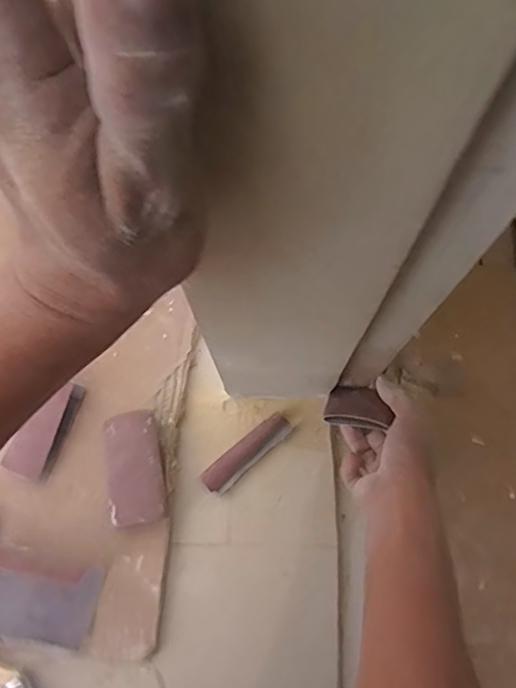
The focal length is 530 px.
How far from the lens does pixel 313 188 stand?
16.3 cm

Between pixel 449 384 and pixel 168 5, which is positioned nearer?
pixel 168 5

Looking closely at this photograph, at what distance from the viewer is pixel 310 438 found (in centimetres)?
52.2

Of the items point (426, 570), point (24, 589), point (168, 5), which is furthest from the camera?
point (24, 589)

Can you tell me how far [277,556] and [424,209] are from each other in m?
0.403

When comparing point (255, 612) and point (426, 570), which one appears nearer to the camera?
point (426, 570)

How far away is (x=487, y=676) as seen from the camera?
460 mm

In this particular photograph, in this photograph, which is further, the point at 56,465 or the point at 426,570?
the point at 56,465

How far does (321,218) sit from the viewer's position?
182mm

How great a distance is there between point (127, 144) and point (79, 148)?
0.040 feet

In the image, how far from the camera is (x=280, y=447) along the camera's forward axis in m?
0.520

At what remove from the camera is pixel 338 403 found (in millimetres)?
471

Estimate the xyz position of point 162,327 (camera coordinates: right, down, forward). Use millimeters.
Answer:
(-99, -16, 552)

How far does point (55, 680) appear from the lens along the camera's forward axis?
1.546 feet

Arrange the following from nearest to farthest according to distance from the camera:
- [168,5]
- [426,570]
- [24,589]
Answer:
[168,5], [426,570], [24,589]

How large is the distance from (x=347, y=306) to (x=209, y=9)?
7.32 inches

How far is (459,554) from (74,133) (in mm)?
514

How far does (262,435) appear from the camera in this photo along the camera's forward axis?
0.514 meters

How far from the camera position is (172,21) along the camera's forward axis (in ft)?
0.327

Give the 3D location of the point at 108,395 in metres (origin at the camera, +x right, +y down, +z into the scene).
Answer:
(-0.152, 0.052, 0.539)

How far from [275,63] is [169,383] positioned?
0.440 metres

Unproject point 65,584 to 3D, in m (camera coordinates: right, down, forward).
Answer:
(-0.177, 0.221, 0.482)

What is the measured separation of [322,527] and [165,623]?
0.171 m
